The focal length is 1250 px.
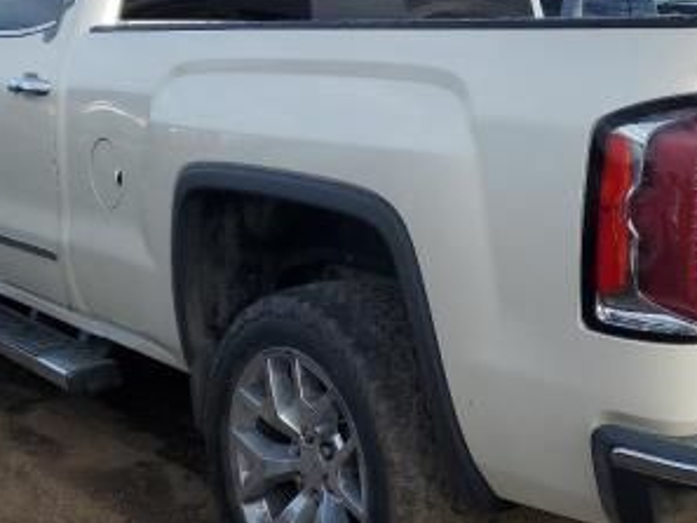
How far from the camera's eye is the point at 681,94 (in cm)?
216

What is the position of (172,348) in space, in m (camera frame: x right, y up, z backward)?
(-0.51, -0.25, -3.73)

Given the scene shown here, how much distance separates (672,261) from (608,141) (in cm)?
24

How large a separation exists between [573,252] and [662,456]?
0.40 meters

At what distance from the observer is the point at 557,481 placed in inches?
97.0

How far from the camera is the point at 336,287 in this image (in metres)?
3.05

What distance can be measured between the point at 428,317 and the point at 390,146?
1.24ft

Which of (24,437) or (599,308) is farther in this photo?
(24,437)

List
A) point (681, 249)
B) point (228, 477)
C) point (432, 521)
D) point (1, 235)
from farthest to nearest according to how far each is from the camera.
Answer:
point (1, 235), point (228, 477), point (432, 521), point (681, 249)

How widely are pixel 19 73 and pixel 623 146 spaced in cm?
257

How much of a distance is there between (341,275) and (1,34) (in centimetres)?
183

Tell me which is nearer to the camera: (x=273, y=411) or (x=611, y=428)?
(x=611, y=428)

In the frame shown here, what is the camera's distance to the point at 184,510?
405 cm

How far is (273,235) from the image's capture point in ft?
11.4

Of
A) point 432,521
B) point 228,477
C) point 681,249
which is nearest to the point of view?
point 681,249

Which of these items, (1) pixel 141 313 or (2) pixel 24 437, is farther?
(2) pixel 24 437

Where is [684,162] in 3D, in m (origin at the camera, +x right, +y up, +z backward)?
(0.59, 0.17, -2.17)

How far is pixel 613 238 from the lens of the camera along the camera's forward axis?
2245 mm

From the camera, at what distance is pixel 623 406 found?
7.50 ft

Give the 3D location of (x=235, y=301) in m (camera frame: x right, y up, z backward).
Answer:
(-0.31, -0.11, -3.56)

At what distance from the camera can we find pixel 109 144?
375cm

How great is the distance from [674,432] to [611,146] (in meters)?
0.53

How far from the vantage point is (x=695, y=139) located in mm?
2161
